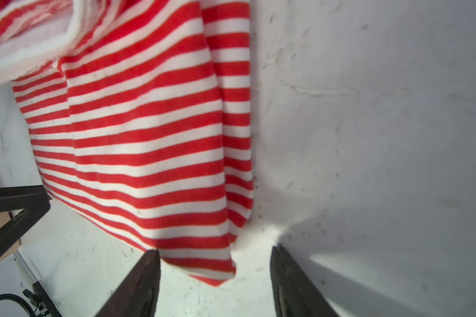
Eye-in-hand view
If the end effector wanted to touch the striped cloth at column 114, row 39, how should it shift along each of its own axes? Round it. 0.04 m to the left, 0.08 m up, 0.04 m forward
